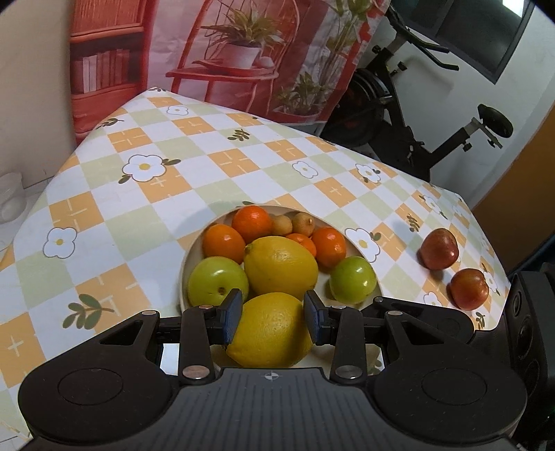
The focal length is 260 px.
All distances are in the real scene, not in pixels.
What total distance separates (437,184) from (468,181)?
206 millimetres

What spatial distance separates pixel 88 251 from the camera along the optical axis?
0.643 feet

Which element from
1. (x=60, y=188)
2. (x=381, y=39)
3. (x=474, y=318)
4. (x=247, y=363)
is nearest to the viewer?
(x=247, y=363)

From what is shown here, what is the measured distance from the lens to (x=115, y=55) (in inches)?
16.92

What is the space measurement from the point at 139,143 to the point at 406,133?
112.1 cm

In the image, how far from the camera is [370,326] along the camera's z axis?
0.10 metres

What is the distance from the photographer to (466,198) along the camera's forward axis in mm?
1214

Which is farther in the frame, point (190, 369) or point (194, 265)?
point (194, 265)

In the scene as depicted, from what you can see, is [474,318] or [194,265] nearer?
[194,265]

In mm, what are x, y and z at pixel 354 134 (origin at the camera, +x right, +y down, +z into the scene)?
(462, -561, 1334)

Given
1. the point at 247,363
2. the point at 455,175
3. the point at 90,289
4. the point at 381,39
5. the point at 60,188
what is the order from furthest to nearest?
1. the point at 455,175
2. the point at 381,39
3. the point at 60,188
4. the point at 90,289
5. the point at 247,363

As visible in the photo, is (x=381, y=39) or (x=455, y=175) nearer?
(x=381, y=39)

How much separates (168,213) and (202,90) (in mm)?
646

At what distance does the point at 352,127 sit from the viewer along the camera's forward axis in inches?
51.96

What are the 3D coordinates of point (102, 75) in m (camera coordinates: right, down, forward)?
(-0.418, -0.392, 0.444)

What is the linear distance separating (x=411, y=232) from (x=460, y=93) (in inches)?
50.49

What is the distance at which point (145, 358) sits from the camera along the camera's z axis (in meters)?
0.06

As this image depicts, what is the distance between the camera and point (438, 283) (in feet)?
1.09

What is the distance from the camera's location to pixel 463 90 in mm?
979

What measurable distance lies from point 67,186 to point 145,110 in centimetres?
21.2

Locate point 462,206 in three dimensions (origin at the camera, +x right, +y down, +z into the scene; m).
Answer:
(0.532, -0.078, 0.583)

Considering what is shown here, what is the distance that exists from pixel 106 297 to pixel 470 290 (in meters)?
0.43

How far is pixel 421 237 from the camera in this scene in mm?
390
